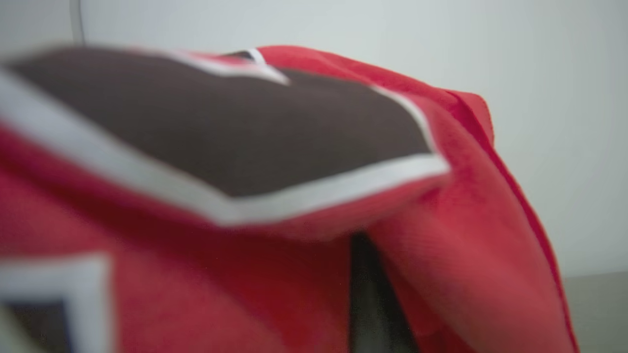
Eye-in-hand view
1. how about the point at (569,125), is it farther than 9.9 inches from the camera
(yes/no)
yes
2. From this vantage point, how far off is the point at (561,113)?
~17.9 inches
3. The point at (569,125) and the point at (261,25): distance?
~26.0 inches
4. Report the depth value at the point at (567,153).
~18.6 inches
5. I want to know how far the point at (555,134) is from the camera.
~18.4 inches
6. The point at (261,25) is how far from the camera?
~19.8 inches
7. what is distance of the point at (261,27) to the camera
~19.8 inches
